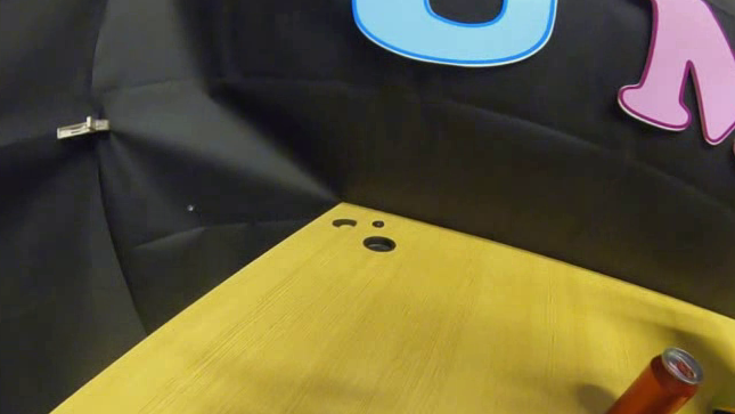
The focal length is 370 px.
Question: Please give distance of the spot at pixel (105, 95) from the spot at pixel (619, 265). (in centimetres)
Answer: 96.8 cm.

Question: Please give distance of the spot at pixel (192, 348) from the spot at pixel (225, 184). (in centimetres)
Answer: 41.1 cm.

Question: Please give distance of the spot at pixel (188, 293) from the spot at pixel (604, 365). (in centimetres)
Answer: 75.4 cm.

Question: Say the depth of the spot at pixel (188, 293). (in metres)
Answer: 0.673 m.

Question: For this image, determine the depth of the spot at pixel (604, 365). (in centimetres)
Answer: 35.6 cm.

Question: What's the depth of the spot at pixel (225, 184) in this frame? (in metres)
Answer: 0.666 m.

